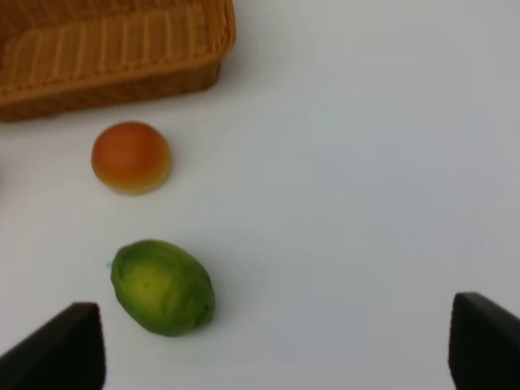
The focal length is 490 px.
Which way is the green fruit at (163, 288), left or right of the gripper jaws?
Left.

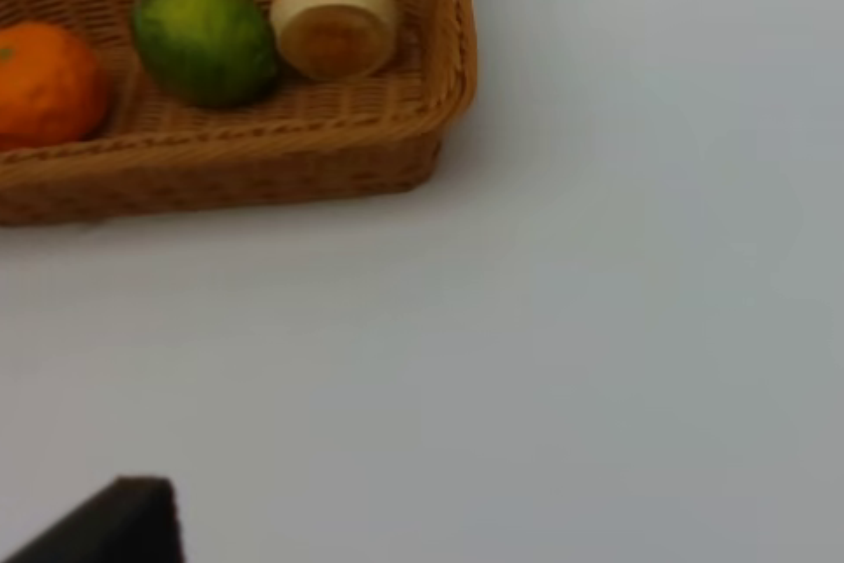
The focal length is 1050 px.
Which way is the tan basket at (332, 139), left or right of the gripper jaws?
Left.

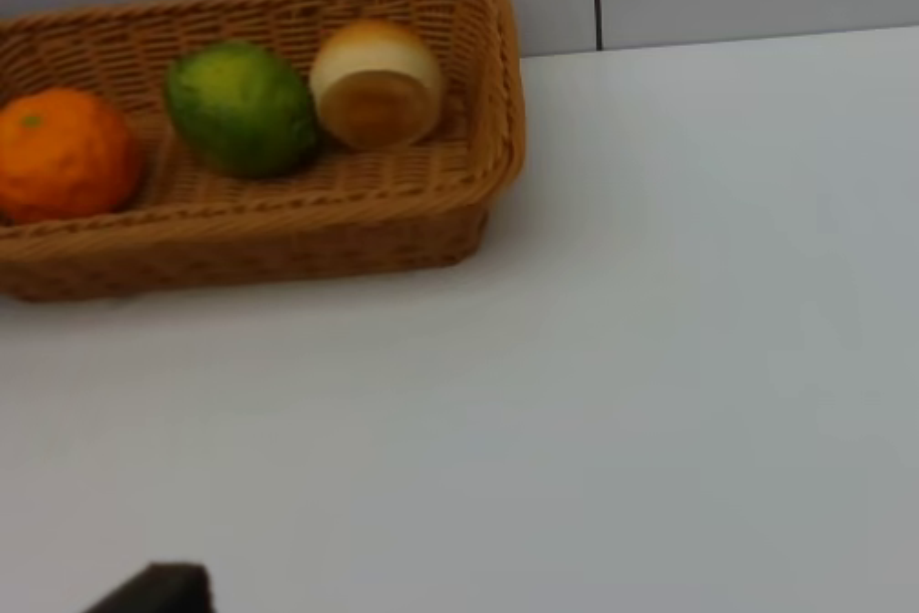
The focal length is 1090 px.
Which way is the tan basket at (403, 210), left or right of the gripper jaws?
Left.

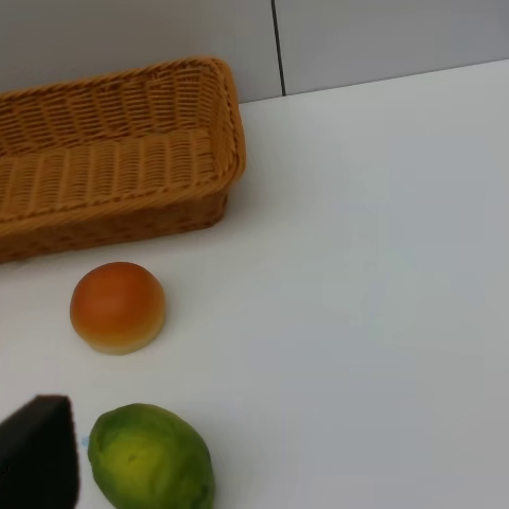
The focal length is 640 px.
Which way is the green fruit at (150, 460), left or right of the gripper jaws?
Left.

